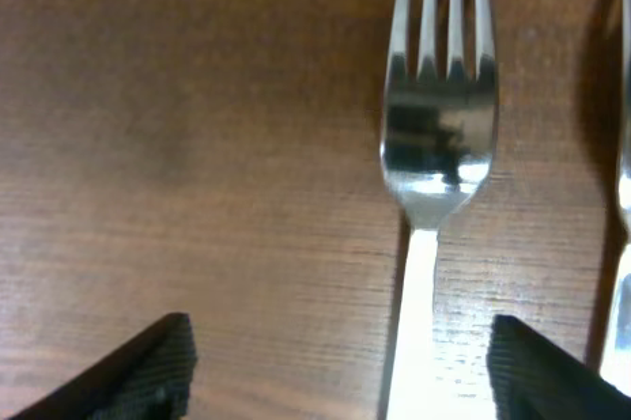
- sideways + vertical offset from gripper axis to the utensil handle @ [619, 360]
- 3.3 inches right / 1.3 inches down
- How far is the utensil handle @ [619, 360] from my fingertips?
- about 3.7 inches
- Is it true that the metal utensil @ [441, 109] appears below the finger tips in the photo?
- no
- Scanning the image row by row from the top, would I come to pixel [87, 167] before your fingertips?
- yes
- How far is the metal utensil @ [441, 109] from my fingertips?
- about 2.2 inches
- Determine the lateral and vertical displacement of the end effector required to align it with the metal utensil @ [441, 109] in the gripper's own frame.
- 1.0 inches right / 1.6 inches up
